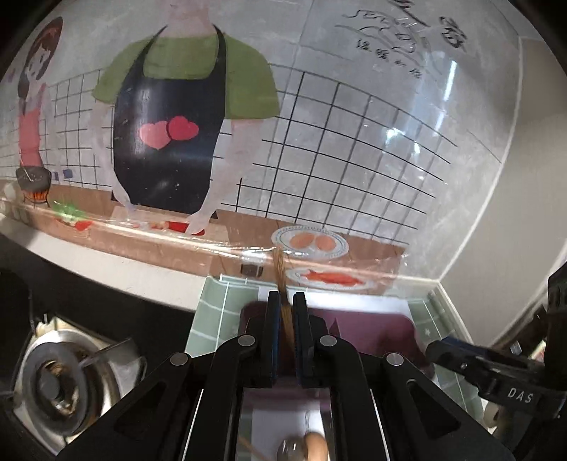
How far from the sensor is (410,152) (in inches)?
9.41

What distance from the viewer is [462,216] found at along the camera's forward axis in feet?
0.974

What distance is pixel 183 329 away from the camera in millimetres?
241

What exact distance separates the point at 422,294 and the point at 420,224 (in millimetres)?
178

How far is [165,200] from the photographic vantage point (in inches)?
10.61

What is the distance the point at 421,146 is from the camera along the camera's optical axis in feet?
0.764

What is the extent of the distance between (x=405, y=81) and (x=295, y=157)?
0.179 metres

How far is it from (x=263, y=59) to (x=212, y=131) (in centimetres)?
10.3

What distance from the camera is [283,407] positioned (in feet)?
0.608

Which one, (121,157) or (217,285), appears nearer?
(121,157)

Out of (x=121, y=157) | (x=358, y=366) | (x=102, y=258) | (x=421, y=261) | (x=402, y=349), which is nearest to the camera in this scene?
(x=358, y=366)

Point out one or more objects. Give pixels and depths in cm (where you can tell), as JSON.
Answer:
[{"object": "cartoon kitchen sticker", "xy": [170, 124], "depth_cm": 21.1}, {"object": "thin wooden chopstick", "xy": [282, 280]}, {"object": "maroon divided utensil holder", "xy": [372, 326], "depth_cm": 21.0}, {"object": "gas stove burner", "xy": [57, 387]}]

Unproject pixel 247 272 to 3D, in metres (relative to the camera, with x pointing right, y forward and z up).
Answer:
(-0.057, 0.330, -0.051)

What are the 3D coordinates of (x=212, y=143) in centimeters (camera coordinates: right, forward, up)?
(-8.5, 23.1, 11.5)

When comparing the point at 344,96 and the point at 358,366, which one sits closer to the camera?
the point at 358,366

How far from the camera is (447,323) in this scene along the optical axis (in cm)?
31.3

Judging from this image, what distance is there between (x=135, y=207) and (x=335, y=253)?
0.316 meters

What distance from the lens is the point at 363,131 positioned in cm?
22.6
